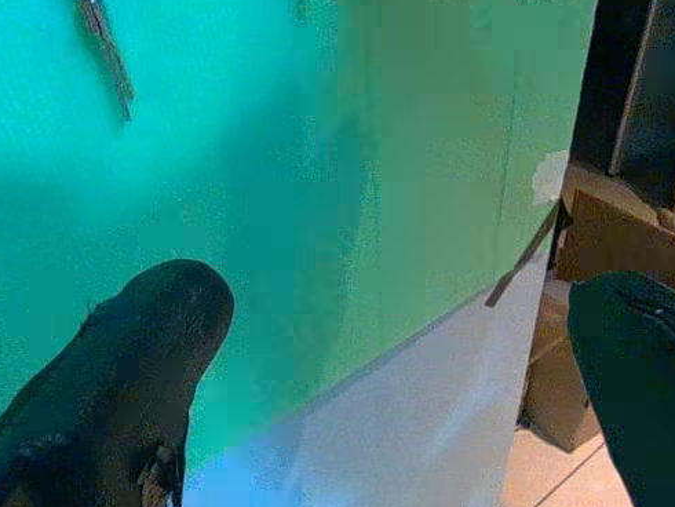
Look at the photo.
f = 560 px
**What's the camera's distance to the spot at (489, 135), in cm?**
Roughly 38.1 cm.

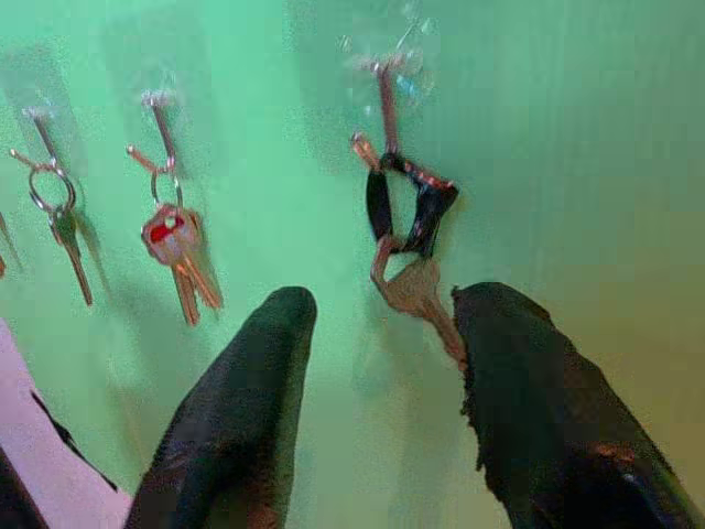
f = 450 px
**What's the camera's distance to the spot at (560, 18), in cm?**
Roughly 9.4 cm.

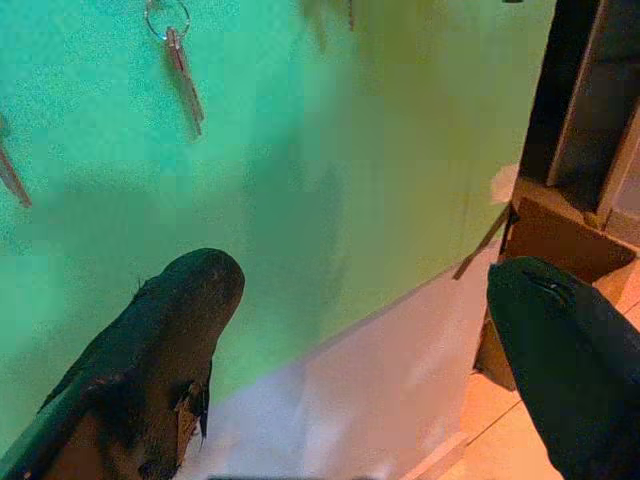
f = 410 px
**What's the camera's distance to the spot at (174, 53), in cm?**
Roughly 20.5 cm.

